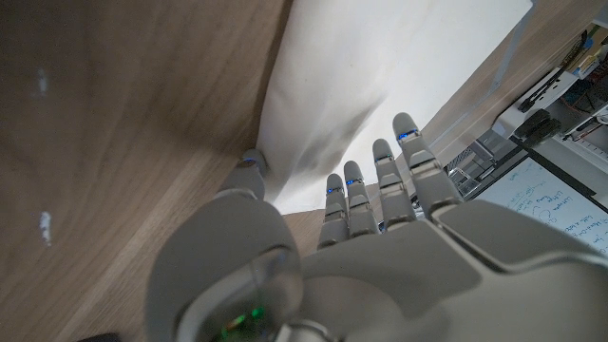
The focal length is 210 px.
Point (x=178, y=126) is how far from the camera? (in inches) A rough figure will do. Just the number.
4
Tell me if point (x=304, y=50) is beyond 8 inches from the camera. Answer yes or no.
No
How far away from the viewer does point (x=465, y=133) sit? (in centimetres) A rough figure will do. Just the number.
47
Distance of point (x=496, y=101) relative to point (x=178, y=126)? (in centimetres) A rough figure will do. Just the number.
56
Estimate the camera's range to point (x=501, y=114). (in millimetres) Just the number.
527
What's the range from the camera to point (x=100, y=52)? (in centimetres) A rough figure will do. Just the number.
8
